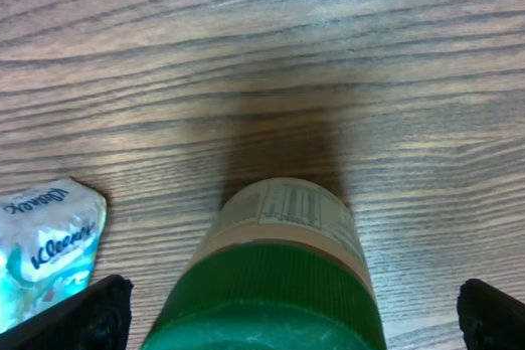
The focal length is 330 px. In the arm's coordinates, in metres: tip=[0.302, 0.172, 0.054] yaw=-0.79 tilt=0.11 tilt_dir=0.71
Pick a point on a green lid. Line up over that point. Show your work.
Green lid: at (276, 287)
Going straight down, the gripper lands at: (302, 207)
Error right in the image: about -0.006 m
Error up in the image: about 0.014 m (measured parallel to the ground, though from here the point appears below the landing spot)
Image right, in the arm's axes = (cos(yaw), sin(yaw)) = (cos(-0.79), sin(-0.79)) = (0.704, -0.710)
Image up, in the arm's axes = (-sin(yaw), cos(yaw)) = (0.710, 0.704)
Move = error right * image right + error up * image up = -0.006 * (0.704, -0.710) + 0.014 * (0.710, 0.704) = (0.006, 0.014) m
New position = tip + move = (0.302, 0.172) + (0.006, 0.014) = (0.308, 0.186) m
Distance to move = sqrt(0.006^2 + 0.014^2) = 0.015 m
Lined up to begin with (within 0.02 m)? 0.015 < 0.02, so yes
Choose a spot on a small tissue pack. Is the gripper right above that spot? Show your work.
Small tissue pack: at (34, 245)
Going straight down, the gripper lands at: (302, 207)
Error right in the image: about -0.095 m
Error up in the image: about 0.004 m
Image right, in the arm's axes = (cos(yaw), sin(yaw)) = (cos(-0.79), sin(-0.79)) = (0.704, -0.710)
Image up, in the arm's axes = (-sin(yaw), cos(yaw)) = (0.710, 0.704)
Move = error right * image right + error up * image up = -0.095 * (0.704, -0.710) + 0.004 * (0.710, 0.704) = (-0.064, 0.070) m
New position = tip + move = (0.302, 0.172) + (-0.064, 0.070) = (0.238, 0.242) m
Distance to move = sqrt((-0.064)^2 + 0.070^2) = 0.095 m
Lined up (within 0.02 m)? 0.095 >= 0.02, so no
